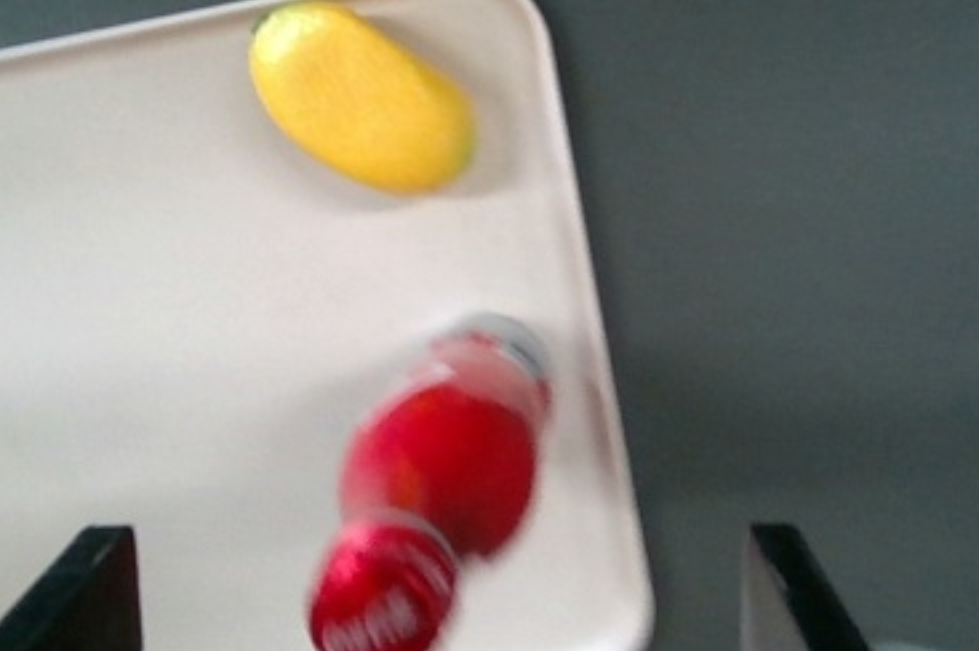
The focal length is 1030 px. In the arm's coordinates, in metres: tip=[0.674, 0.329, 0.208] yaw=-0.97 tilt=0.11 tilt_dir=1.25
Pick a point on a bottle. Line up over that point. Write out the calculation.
Bottle: pixel (425, 500)
Going straight down, the gripper lands at: (514, 313)
Error right in the image ≈ -0.013 m
Error up in the image ≈ -0.023 m
Image right, in the arm's axes = (cos(yaw), sin(yaw)) = (cos(-0.97), sin(-0.97)) = (0.565, -0.825)
Image up, in the arm's axes = (-sin(yaw), cos(yaw)) = (0.825, 0.565)
Move = error right · image right + error up · image up = -0.013 · (0.565, -0.825) + (-0.023) · (0.825, 0.565) = (-0.026, -0.002) m
Target = tip + move = (0.674, 0.329) + (-0.026, -0.002) = (0.648, 0.327) m
Length of the move = √((-0.026)² + (-0.002)²) = 0.026 m
Lined up before the move (within 0.02 m)? 0.026 ≥ 0.02, so no
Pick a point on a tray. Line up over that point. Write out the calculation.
Tray: pixel (84, 353)
Going straight down, the gripper lands at: (514, 313)
Error right in the image ≈ -0.164 m
Error up in the image ≈ -0.014 m
Image right, in the arm's axes = (cos(yaw), sin(yaw)) = (cos(-0.97), sin(-0.97)) = (0.565, -0.825)
Image up, in the arm's axes = (-sin(yaw), cos(yaw)) = (0.825, 0.565)
Move = error right · image right + error up · image up = -0.164 · (0.565, -0.825) + (-0.014) · (0.825, 0.565) = (-0.104, 0.127) m
Target = tip + move = (0.674, 0.329) + (-0.104, 0.127) = (0.570, 0.456) m
Length of the move = √((-0.104)² + 0.127²) = 0.164 m
Lined up before the move (within 0.02 m)? 0.164 ≥ 0.02, so no
